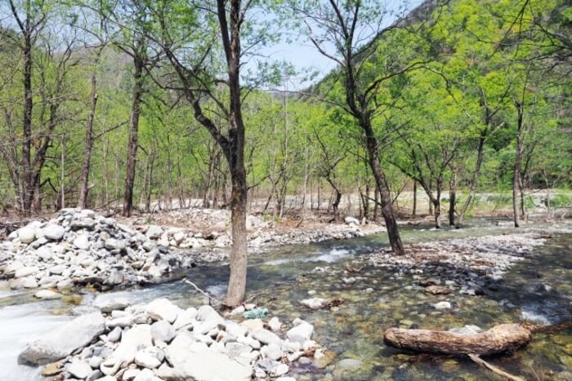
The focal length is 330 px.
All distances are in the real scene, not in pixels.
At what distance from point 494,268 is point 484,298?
3378 millimetres

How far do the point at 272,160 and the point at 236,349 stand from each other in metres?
21.9

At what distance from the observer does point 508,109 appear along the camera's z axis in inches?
877

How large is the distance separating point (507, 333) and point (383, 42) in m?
9.23

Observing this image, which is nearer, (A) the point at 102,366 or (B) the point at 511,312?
(A) the point at 102,366

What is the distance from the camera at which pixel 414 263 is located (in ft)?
35.8

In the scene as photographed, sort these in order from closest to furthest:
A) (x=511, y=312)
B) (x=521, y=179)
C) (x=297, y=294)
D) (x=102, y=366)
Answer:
(x=102, y=366) → (x=511, y=312) → (x=297, y=294) → (x=521, y=179)

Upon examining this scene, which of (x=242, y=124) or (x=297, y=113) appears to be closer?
(x=242, y=124)

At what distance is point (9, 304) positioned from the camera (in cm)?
737

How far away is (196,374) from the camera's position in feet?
13.1

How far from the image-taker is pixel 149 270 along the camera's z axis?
10.5 meters

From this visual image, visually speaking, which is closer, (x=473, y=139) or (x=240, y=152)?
(x=240, y=152)

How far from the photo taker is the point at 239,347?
4.87 m

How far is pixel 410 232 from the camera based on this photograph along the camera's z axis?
21.1m

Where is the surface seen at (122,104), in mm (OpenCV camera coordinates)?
(-11942, -6345, 24438)

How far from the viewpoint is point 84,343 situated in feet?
15.9

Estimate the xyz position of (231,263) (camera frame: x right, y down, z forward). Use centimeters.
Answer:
(-117, 157, 718)

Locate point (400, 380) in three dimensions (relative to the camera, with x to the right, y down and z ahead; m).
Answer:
(1.47, 2.44, 4.28)

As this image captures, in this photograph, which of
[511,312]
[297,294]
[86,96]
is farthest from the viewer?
[86,96]

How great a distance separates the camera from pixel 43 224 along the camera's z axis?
450 inches

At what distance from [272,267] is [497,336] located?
7.77 m

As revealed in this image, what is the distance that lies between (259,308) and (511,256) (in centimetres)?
1000

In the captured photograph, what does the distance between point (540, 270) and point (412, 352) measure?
765 cm
